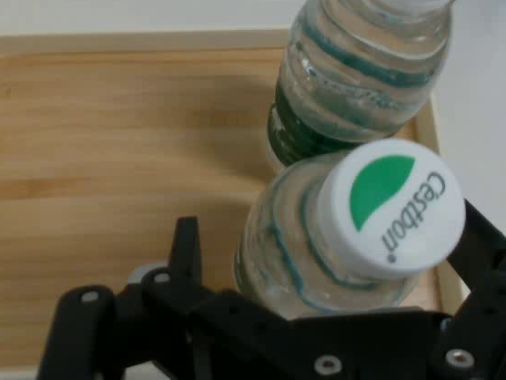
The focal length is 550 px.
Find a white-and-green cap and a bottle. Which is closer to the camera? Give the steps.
White-and-green cap: pixel (391, 210), depth ≈ 13.7 cm
Bottle: pixel (366, 52), depth ≈ 18.6 cm
Compare the depths: 13.7 < 18.6
Answer: white-and-green cap
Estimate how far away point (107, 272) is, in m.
0.302
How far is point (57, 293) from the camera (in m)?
0.297
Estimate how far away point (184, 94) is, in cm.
33.5
